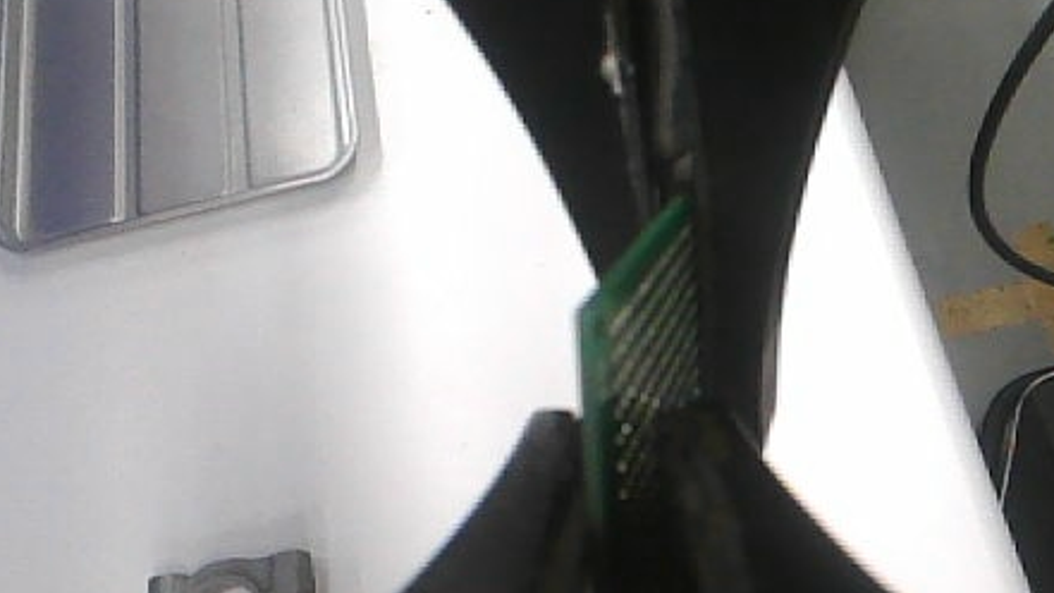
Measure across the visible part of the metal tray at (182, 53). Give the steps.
Actual size ≈ 15.6 cm
Edges: (1, 26), (364, 43)
Size in pixels = √((364 - 1)² + (43 - 26)²) = 363 px
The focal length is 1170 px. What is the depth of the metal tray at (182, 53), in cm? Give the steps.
Distance = focal length × actual size / size in pixels = 1170 × 15.6 / 363 = 50.3 cm
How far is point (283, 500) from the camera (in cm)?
39.3
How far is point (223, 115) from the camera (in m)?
0.458
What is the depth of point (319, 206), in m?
0.438
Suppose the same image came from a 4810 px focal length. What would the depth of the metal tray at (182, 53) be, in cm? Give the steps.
Distance = focal length × actual size / size in pixels = 4810 × 15.6 / 363 = 206.7 cm
